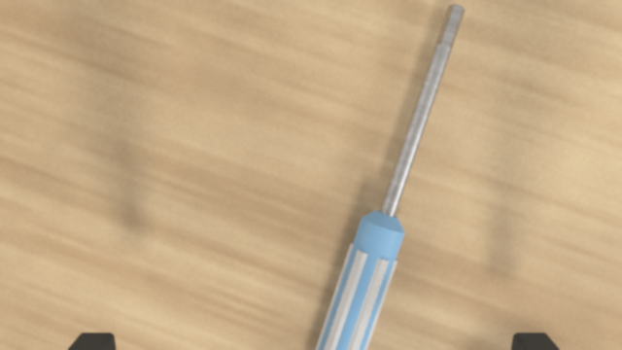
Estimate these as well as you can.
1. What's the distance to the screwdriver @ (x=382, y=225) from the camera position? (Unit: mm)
101 mm.
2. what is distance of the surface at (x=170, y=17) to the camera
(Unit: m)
0.113 m.
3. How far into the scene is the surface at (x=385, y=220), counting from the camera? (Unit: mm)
102 mm.
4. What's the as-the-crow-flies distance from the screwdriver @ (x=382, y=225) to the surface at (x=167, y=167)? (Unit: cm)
5.9 cm.
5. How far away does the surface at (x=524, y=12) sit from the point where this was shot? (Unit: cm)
10.7 cm.
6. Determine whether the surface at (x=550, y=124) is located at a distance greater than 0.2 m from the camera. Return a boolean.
False
